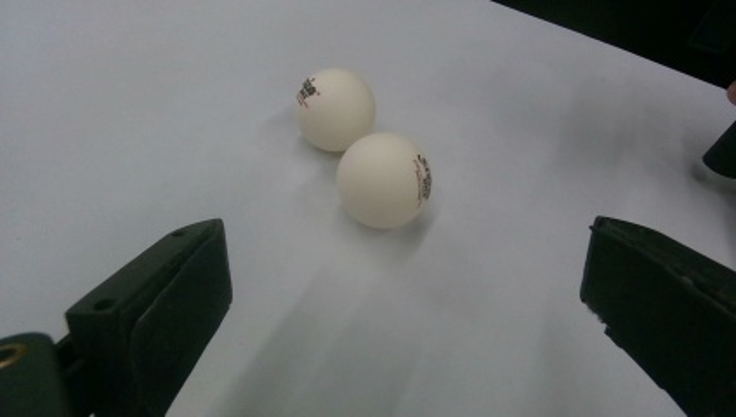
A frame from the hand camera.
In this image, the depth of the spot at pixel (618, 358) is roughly 5.8 inches.
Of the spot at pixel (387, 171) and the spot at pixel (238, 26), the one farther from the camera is the spot at pixel (238, 26).
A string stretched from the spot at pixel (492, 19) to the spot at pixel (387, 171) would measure 11.6 inches.
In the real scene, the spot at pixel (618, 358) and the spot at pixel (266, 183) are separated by 6.5 inches, point to point.
